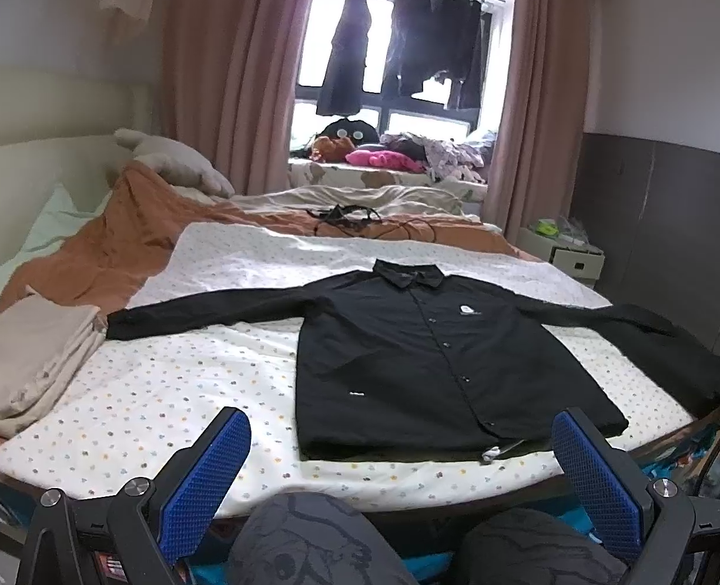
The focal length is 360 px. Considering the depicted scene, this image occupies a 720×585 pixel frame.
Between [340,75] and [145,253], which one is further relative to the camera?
[340,75]

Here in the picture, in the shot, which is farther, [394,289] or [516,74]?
[516,74]

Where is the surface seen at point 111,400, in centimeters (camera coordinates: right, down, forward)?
(-32.5, 13.3, 37.0)

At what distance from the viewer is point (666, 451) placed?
1.370 ft

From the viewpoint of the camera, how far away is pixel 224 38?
1.423 metres

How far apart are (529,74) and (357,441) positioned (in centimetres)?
211.0

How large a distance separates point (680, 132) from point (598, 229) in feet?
2.714

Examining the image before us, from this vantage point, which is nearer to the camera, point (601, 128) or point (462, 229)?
point (462, 229)

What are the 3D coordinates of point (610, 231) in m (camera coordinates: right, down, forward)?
(1.447, -0.375, 1.719)

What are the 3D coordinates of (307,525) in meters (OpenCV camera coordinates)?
(-0.045, 0.178, 0.233)

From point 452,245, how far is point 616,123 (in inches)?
61.04

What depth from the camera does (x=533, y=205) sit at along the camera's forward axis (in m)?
1.956

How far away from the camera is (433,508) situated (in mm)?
318

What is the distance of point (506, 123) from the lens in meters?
1.743

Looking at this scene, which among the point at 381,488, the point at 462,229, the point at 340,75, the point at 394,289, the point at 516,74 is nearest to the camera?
the point at 381,488

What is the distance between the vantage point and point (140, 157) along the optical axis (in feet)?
3.354

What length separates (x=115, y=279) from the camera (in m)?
0.744

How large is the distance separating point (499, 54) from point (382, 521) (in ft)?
9.576

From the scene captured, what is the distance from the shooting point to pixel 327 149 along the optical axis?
7.045ft

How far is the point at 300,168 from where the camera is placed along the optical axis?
1.846m

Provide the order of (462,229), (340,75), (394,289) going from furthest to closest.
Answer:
1. (340,75)
2. (462,229)
3. (394,289)

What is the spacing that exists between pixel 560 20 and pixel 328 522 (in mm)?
2536

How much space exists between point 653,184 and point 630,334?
4.605 feet
